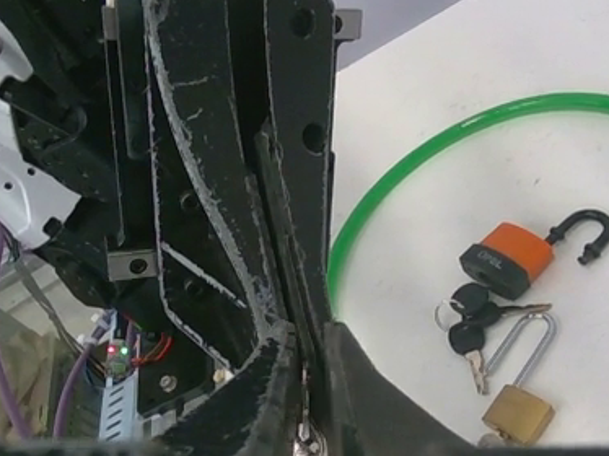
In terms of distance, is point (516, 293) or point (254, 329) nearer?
point (254, 329)

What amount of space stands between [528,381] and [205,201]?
10.42 inches

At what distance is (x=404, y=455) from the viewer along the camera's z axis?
0.07m

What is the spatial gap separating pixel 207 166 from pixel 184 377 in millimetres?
363

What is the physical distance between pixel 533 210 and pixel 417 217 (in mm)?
89

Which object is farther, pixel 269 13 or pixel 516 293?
pixel 516 293

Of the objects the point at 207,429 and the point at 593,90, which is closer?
the point at 207,429

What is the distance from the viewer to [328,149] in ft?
0.61

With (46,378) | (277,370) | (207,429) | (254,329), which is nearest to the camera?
(207,429)

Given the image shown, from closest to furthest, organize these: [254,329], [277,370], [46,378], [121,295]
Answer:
[277,370] → [254,329] → [121,295] → [46,378]

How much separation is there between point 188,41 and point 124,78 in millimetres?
25

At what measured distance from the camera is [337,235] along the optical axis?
508 mm

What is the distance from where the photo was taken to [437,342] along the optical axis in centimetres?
40.9

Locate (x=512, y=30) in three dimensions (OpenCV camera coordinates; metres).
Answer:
(0.191, -0.182, 0.586)

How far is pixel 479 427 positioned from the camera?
14.07 inches

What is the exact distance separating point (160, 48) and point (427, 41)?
0.53 meters

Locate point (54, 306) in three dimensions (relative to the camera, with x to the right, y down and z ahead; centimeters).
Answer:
(-26.2, 8.3, 66.5)

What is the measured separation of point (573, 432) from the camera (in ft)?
1.08

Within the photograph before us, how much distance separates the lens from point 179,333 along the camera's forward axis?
1.759ft

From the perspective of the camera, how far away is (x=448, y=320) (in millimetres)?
414

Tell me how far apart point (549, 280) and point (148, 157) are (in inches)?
11.47

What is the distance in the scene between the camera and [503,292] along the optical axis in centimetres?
39.4

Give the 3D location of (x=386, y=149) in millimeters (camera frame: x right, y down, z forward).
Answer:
(73, -70, 566)
